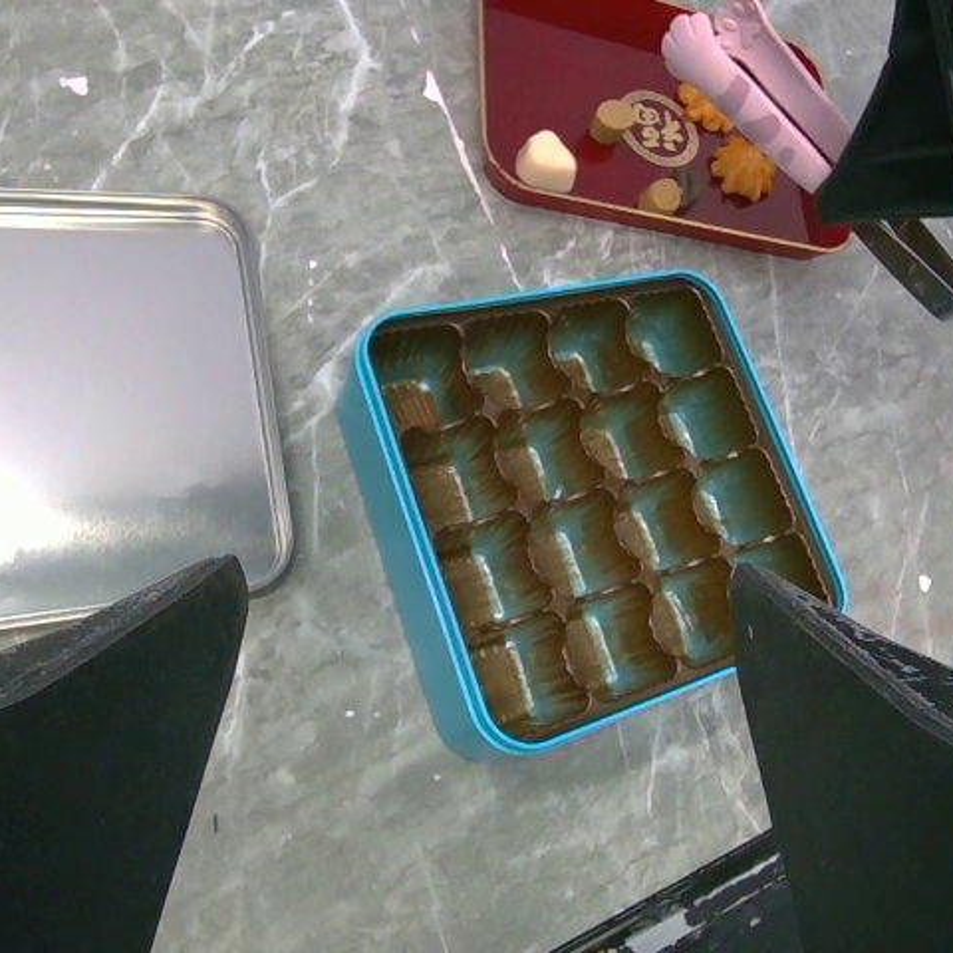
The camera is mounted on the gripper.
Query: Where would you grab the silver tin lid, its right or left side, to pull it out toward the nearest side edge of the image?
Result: Left
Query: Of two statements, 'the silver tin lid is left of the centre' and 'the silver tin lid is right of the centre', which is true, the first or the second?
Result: The first
